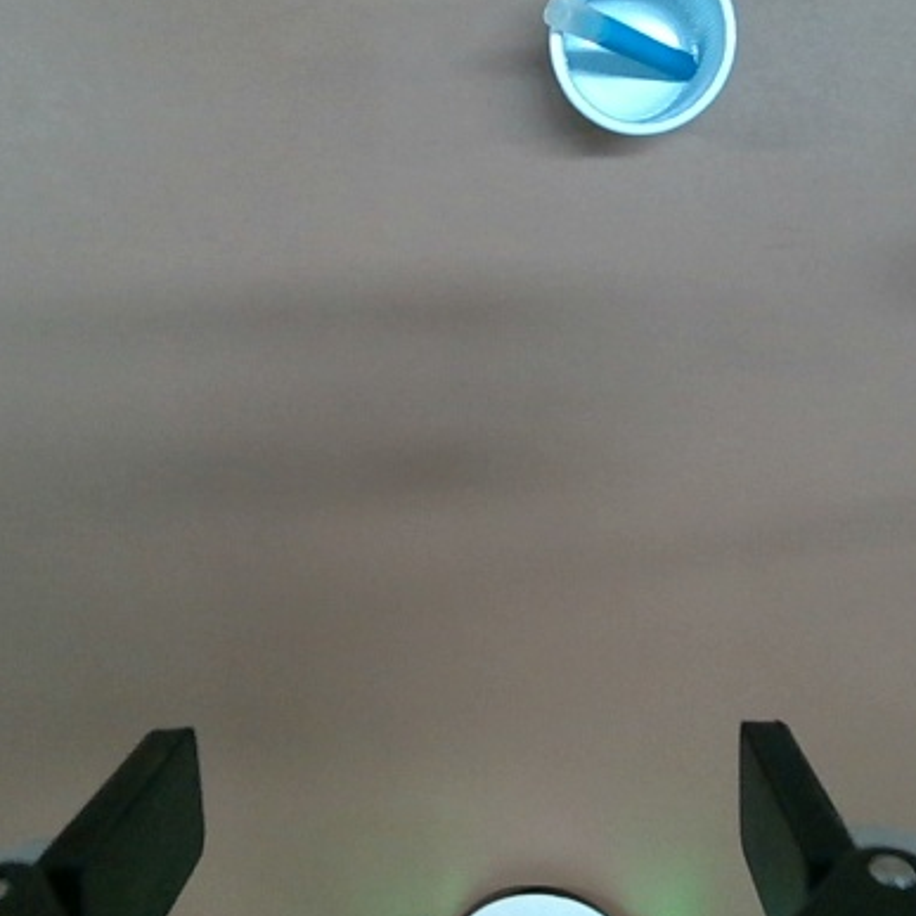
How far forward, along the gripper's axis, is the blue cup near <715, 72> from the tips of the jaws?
30.5 centimetres.
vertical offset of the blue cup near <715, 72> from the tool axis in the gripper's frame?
Up 18.9 centimetres.
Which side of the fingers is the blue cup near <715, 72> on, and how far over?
Right 10.4 centimetres.
